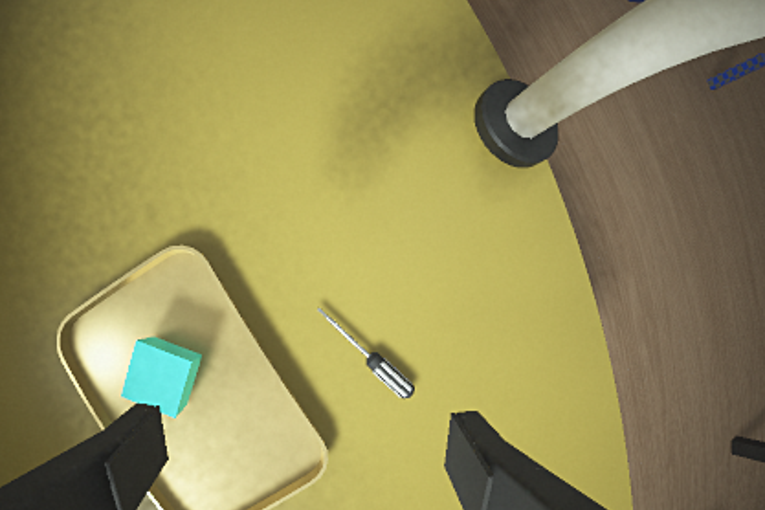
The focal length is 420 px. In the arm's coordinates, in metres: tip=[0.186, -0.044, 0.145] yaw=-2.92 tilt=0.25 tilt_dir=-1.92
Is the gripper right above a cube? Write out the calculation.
Cube: at (160, 375)
Spot straight below the gripper: (287, 367)
Error right in the picture ≈ -0.089 m
Error up in the picture ≈ -0.001 m
Picture right, in the arm's axes = (cos(yaw), sin(yaw)) = (cos(-2.92), sin(-2.92)) = (-0.976, -0.220)
Picture up, in the arm's axes = (-sin(yaw), cos(yaw)) = (0.220, -0.976)
Move = error right × picture right + error up × picture up = -0.089 × (-0.976, -0.220) + (-0.001) × (0.220, -0.976) = (0.087, 0.021) m
New position = tip + move = (0.186, -0.044) + (0.087, 0.021) = (0.273, -0.023) m
Length of the move = √(0.087² + 0.021²) = 0.089 m
Lined up (within 0.02 m)? 0.089 ≥ 0.02, so no
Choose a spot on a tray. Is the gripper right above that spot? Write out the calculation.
Tray: at (228, 404)
Spot straight below the gripper: (287, 367)
Error right in the picture ≈ -0.047 m
Error up in the picture ≈ -0.029 m
Picture right, in the arm's axes = (cos(yaw), sin(yaw)) = (cos(-2.92), sin(-2.92)) = (-0.976, -0.220)
Picture up, in the arm's axes = (-sin(yaw), cos(yaw)) = (0.220, -0.976)
Move = error right × picture right + error up × picture up = -0.047 × (-0.976, -0.220) + (-0.029) × (0.220, -0.976) = (0.039, 0.039) m
New position = tip + move = (0.186, -0.044) + (0.039, 0.039) = (0.225, -0.005) m
Length of the move = √(0.039² + 0.039²) = 0.055 m
Lined up (within 0.02 m)? 0.055 ≥ 0.02, so no
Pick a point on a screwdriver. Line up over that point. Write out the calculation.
Screwdriver: at (378, 364)
Spot straight below the gripper: (287, 367)
Error right in the picture ≈ 0.071 m
Error up in the picture ≈ 0.004 m
Picture right, in the arm's axes = (cos(yaw), sin(yaw)) = (cos(-2.92), sin(-2.92)) = (-0.976, -0.220)
Picture up, in the arm's axes = (-sin(yaw), cos(yaw)) = (0.220, -0.976)
Move = error right × picture right + error up × picture up = 0.071 × (-0.976, -0.220) + 0.004 × (0.220, -0.976) = (-0.068, -0.020) m
New position = tip + move = (0.186, -0.044) + (-0.068, -0.020) = (0.118, -0.064) m
Length of the move = √((-0.068)² + (-0.020)²) = 0.071 m
Lined up before the move (within 0.02 m)? 0.071 ≥ 0.02, so no
